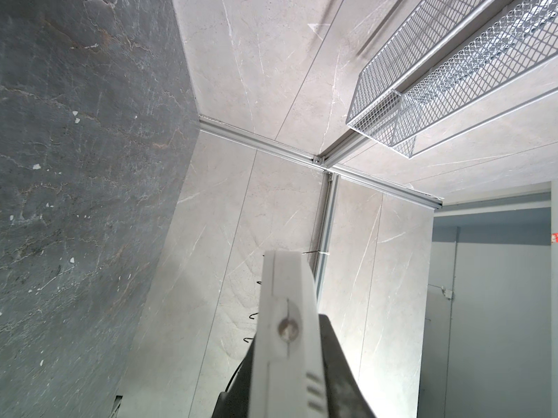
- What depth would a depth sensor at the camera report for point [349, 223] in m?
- 0.844 meters
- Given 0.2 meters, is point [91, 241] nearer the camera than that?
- no
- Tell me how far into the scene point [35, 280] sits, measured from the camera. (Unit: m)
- 0.233 meters
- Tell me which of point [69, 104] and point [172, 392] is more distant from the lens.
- point [172, 392]
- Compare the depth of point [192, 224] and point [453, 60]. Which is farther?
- point [192, 224]
